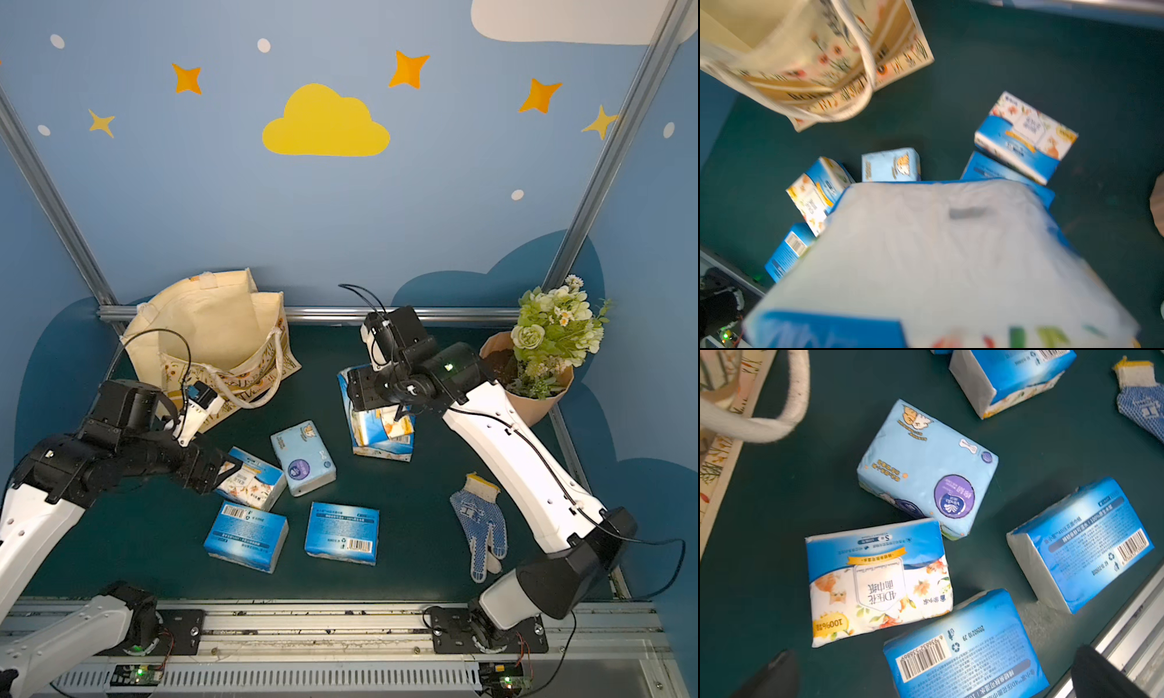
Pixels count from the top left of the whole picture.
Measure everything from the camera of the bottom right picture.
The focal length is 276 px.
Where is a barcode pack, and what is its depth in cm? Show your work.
Pixel: (965, 660)
Edge pixels: (900, 696), (1028, 638)
Size in pixels = √((1028 - 900)² + (696 - 638)²) = 141 px
Actual size ≈ 12.5 cm
Depth = focal length · actual size / size in pixels = 276 · 12.5 / 141 = 24.5 cm
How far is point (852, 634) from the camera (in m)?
0.240
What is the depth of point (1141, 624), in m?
0.356
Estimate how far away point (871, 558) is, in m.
0.251
